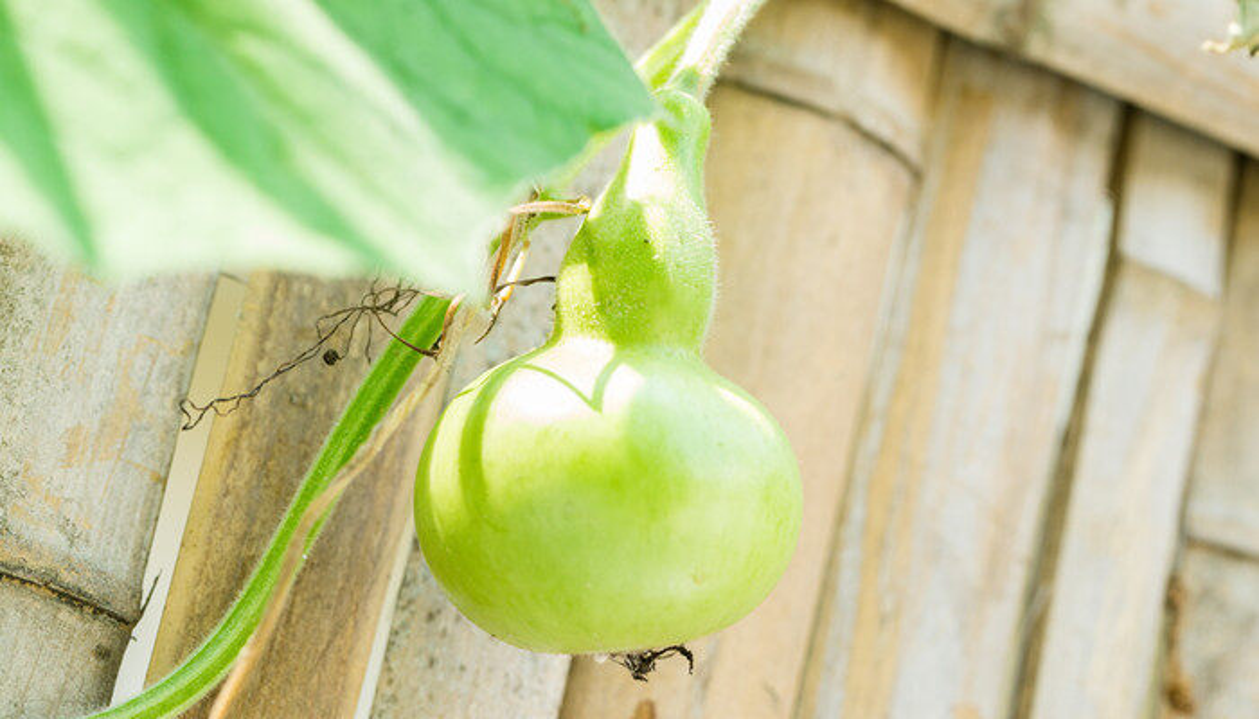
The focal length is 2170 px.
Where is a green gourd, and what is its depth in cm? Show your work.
Pixel: (616, 439)
Edges: (572, 649), (686, 94)
Size in pixels = √((686 - 572)² + (649 - 94)²) = 567 px
Physical size ≈ 17.5 cm
Depth = focal length · physical size / size in pixels = 2170 · 17.5 / 567 = 67.0 cm
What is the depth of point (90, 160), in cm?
49.5
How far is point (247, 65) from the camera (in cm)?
52.0
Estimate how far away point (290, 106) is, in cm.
51.6
